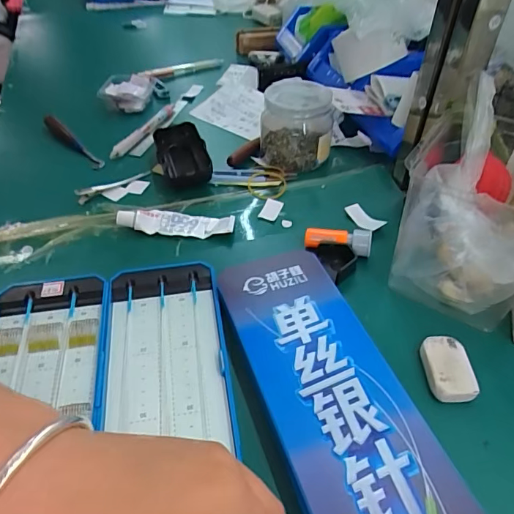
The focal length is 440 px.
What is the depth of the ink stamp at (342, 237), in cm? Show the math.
Edges: (304, 236), (371, 244)
Physical size: about 6.2 cm
Size in the image = sqrt((371 - 304)^2 + (244 - 236)^2) = 67 px
Depth = focal length * physical size / size in the image = 440 * 6.2 / 67 = 40.7 cm
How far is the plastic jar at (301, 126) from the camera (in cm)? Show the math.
Edges: (295, 77), (295, 174)
Physical size: about 11.1 cm
Size in the image = 174 - 77 = 97 px
Depth = focal length * physical size / size in the image = 440 * 11.1 / 97 = 50.4 cm
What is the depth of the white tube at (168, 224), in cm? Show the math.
Edges: (115, 219), (233, 228)
Physical size: about 11.5 cm
Size in the image = sqrt((233 - 115)^2 + (228 - 219)^2) = 118 px
Depth = focal length * physical size / size in the image = 440 * 11.5 / 118 = 42.9 cm
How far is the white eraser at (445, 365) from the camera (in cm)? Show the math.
Edges: (435, 336), (459, 403)
Physical size: about 5.1 cm
Size in the image = sqrt((459 - 435)^2 + (403 - 336)^2) = 71 px
Depth = focal length * physical size / size in the image = 440 * 5.1 / 71 = 31.6 cm
